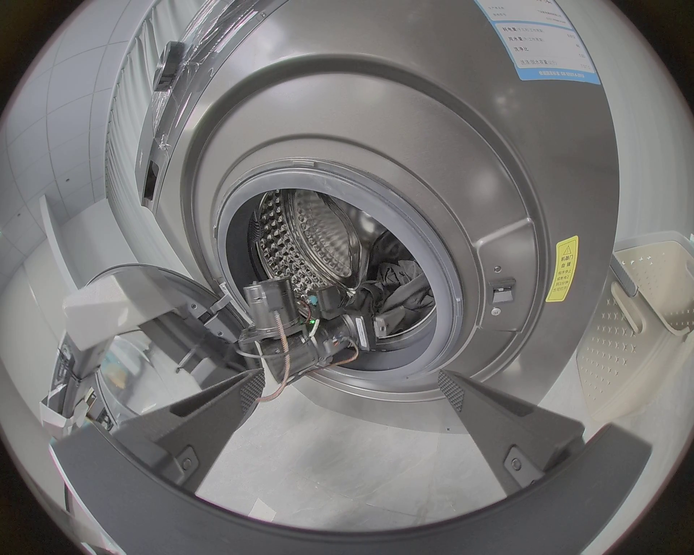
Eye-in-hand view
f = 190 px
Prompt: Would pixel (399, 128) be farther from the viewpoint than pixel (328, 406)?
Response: No

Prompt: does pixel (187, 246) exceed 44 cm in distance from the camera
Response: No

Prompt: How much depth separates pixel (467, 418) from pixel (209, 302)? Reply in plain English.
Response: With pixel (467, 418) set to zero depth, pixel (209, 302) sits at 21.5 cm.

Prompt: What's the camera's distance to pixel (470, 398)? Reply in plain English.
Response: The estimated depth of pixel (470, 398) from the camera is 6.4 cm.

